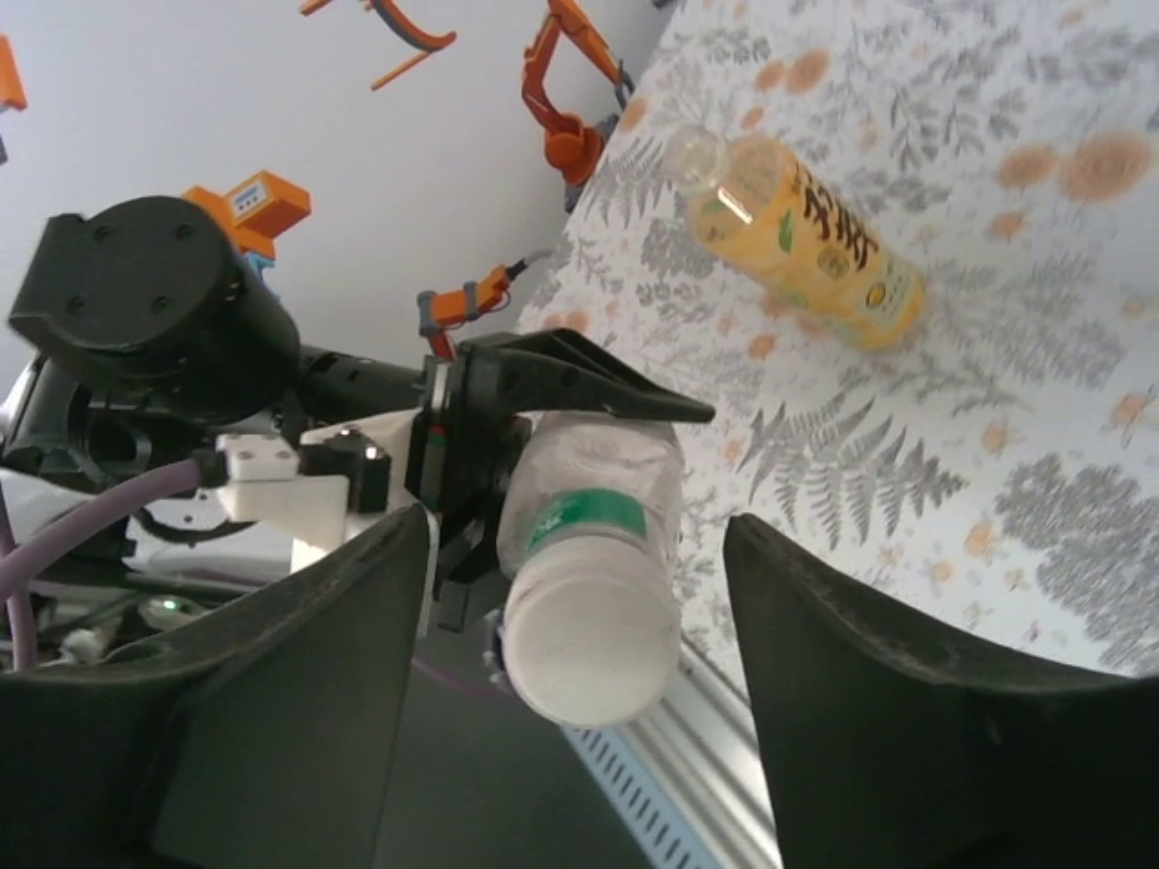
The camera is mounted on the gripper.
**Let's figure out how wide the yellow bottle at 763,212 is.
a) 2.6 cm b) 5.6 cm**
b

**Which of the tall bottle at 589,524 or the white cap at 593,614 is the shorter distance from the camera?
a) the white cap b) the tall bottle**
a

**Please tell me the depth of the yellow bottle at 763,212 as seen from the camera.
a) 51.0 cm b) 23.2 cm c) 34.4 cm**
c

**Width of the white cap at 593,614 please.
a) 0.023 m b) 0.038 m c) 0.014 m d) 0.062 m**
b

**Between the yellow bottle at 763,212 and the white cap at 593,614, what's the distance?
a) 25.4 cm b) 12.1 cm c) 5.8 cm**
a

